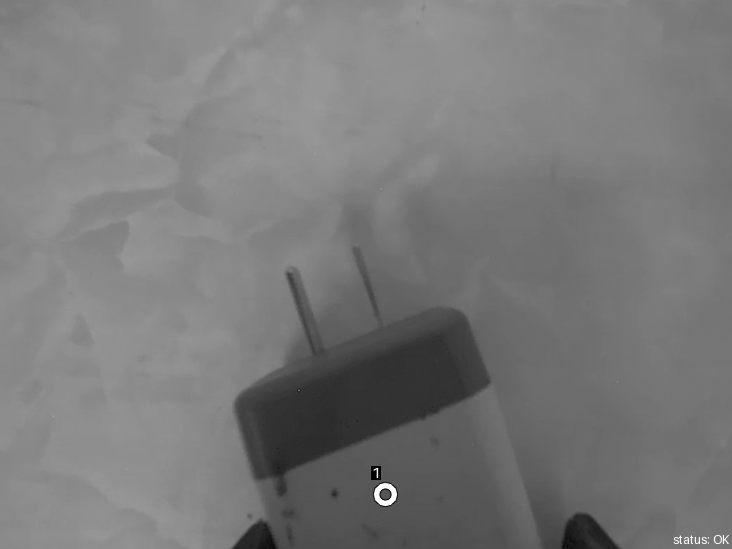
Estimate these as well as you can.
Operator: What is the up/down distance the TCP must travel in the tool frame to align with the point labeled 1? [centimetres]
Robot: up by 2.5
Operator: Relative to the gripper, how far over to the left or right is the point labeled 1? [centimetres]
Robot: left by 0.4
